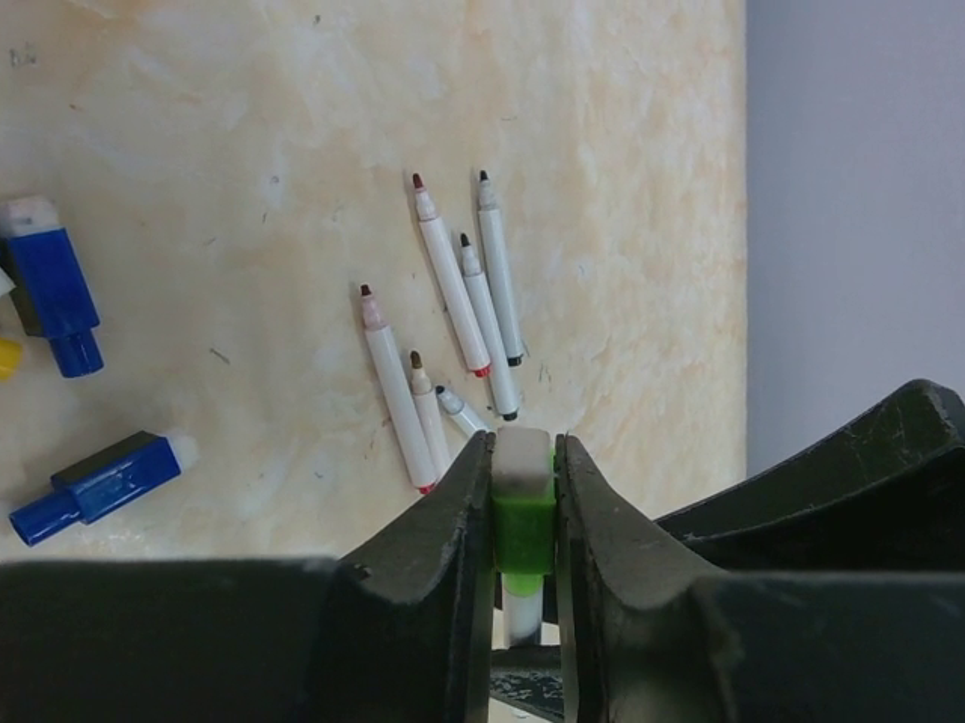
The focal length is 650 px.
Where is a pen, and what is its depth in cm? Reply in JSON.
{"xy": [441, 252], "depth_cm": 25.2}
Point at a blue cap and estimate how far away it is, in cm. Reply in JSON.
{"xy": [50, 512], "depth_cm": 14.6}
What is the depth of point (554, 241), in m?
0.33
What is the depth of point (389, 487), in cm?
24.9
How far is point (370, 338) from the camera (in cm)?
22.9
